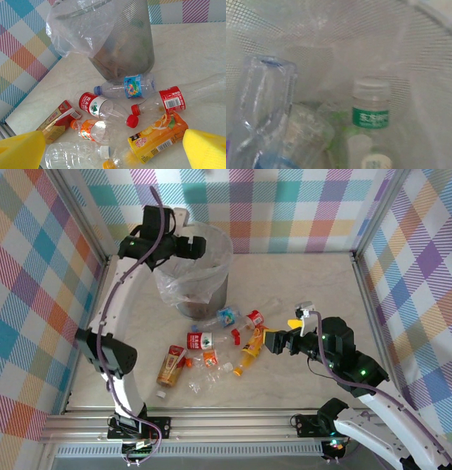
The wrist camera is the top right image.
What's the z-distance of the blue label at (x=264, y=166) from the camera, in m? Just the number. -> 0.283
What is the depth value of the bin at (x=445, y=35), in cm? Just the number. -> 19.6
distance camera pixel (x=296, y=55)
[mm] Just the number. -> 266
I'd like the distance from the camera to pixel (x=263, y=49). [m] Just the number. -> 0.236
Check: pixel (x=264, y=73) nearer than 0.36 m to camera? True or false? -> True.
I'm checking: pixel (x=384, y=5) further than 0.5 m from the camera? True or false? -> False.
